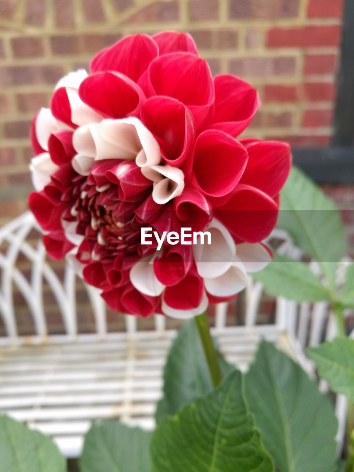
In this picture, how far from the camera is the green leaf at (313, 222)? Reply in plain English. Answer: Maybe 0.301 metres.
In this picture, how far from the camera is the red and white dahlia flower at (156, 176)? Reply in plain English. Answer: Maybe 0.185 metres.
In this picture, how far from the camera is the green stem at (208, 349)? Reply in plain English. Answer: Maybe 0.207 metres.
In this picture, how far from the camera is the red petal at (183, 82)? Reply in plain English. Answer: Maybe 0.182 metres.
